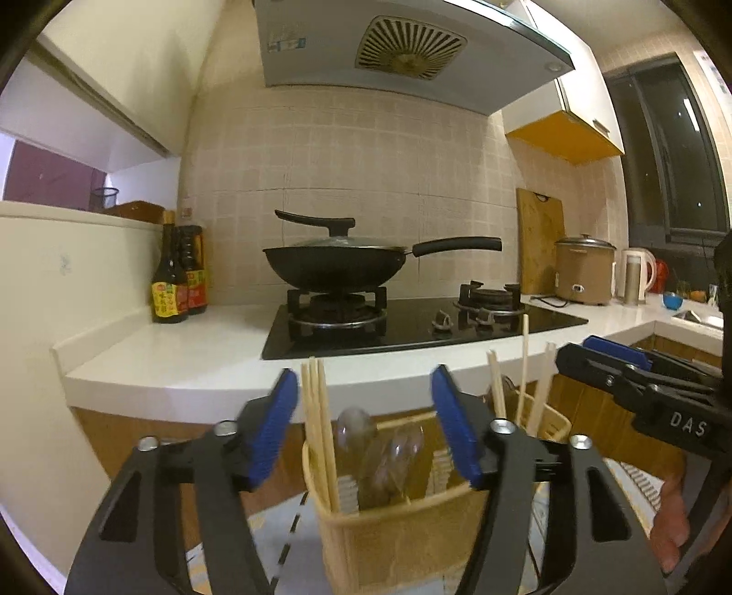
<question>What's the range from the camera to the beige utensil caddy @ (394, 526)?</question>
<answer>The beige utensil caddy @ (394, 526) sits about 0.110 metres away.</answer>
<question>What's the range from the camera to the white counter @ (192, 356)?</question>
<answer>The white counter @ (192, 356) sits about 0.381 metres away.</answer>
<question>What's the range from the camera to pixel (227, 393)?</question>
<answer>Pixel (227, 393) sits about 0.289 metres away.</answer>
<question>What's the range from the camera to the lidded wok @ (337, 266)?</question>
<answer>The lidded wok @ (337, 266) sits about 0.507 metres away.</answer>
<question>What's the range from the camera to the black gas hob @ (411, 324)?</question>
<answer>The black gas hob @ (411, 324) sits about 0.570 metres away.</answer>
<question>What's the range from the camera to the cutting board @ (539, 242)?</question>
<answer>The cutting board @ (539, 242) sits about 1.040 metres away.</answer>
